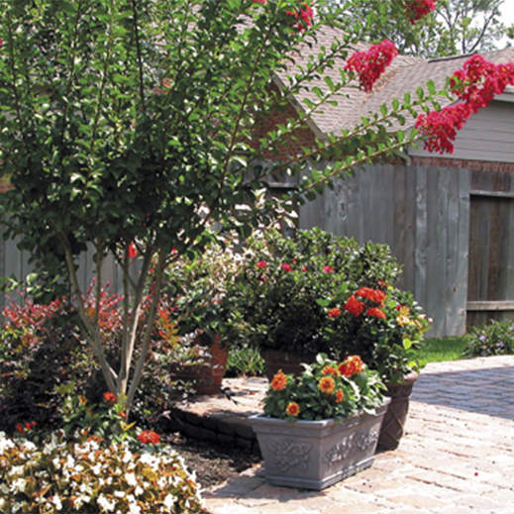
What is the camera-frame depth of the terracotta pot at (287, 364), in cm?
575.0
